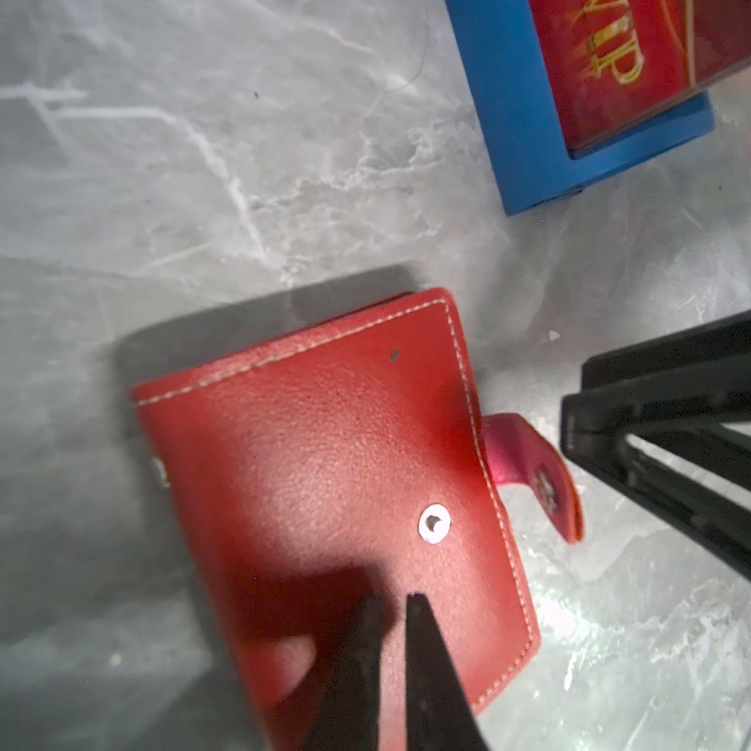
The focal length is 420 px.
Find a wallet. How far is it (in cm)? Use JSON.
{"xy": [330, 452], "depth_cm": 9.0}
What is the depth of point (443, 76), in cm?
13.1
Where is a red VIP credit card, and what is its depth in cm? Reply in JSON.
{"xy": [634, 56], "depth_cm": 12.0}
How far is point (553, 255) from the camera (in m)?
0.153
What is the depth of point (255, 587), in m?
0.083
